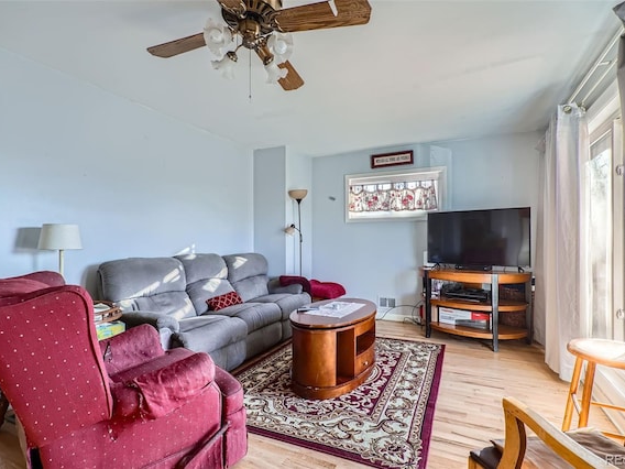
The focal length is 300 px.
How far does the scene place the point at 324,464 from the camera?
5.03 ft

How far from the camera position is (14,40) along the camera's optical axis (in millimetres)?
2037

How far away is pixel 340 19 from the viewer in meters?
1.39

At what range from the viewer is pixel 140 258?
2.86 meters

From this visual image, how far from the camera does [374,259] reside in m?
4.33

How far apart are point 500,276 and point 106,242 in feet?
12.3

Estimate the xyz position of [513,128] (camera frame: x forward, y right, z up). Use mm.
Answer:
(3395, 2325, 1225)

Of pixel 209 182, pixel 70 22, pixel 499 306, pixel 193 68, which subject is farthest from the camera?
pixel 209 182

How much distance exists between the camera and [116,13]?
5.74ft

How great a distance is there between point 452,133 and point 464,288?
6.16ft

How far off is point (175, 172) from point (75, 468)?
9.26 feet

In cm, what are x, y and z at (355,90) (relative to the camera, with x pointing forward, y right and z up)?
(256, 38, 122)

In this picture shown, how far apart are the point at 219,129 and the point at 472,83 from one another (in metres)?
2.73

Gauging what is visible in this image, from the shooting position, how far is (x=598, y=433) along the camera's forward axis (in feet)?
3.59

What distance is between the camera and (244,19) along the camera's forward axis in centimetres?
144

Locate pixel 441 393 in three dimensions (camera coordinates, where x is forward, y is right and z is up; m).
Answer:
(2.18, 0.96, -1.17)

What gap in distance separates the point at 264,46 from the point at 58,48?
156cm

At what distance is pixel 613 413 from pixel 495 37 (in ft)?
8.05

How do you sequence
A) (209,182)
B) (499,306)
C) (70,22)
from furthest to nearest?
(209,182) > (499,306) > (70,22)

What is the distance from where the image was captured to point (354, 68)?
2.21 metres

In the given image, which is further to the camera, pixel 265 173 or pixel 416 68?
pixel 265 173

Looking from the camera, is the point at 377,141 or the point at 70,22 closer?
the point at 70,22

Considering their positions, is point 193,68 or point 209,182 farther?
point 209,182
